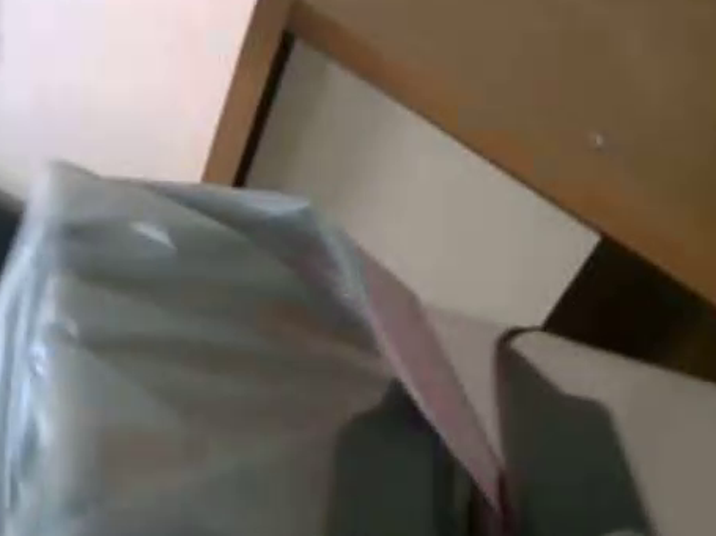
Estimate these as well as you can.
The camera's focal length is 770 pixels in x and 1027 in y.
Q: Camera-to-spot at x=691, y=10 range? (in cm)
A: 52.9 centimeters
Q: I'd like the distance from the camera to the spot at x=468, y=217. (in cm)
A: 34.1 centimeters
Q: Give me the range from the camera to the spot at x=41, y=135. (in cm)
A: 77.2 centimeters
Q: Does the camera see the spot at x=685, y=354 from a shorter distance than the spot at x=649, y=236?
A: No
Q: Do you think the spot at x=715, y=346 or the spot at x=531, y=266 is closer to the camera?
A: The spot at x=531, y=266
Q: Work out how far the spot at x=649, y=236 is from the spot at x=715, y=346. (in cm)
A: 27.2 centimeters
